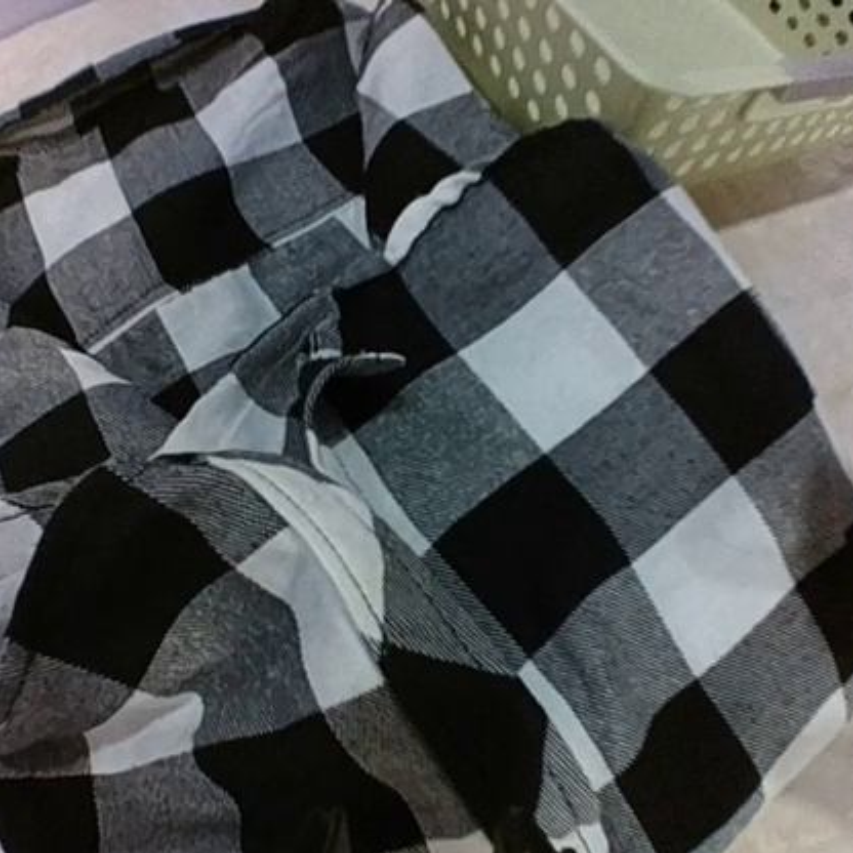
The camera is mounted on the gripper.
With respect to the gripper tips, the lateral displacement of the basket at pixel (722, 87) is 3.7 inches right.
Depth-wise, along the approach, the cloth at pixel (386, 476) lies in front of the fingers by 4.4 inches.
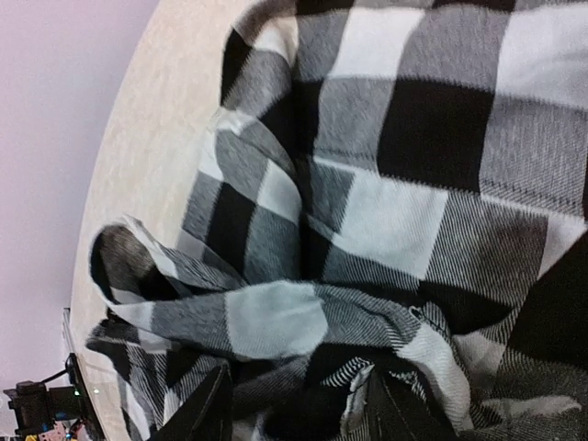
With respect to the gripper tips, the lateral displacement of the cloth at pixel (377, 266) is 1.2 inches right.
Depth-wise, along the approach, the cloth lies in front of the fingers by 1.4 inches.
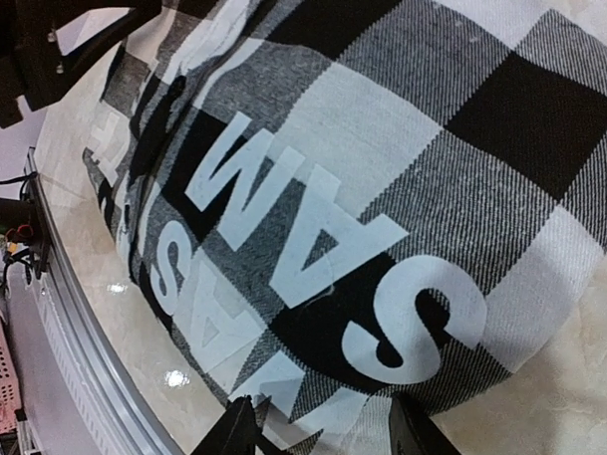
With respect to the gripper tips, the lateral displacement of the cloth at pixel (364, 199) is 0.4 inches right.
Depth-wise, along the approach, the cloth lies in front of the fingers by 0.8 inches.
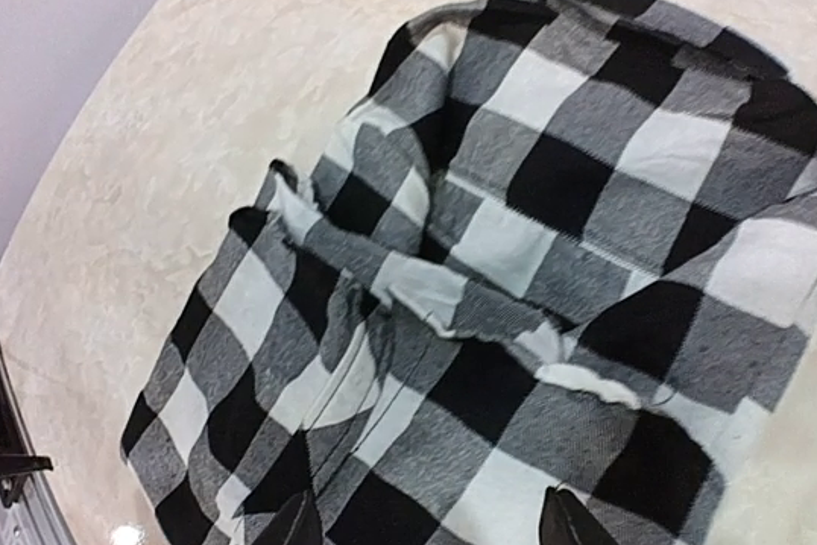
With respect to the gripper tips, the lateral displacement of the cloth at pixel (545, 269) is 2.1 inches right.
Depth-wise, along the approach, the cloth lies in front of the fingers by 5.5 inches.
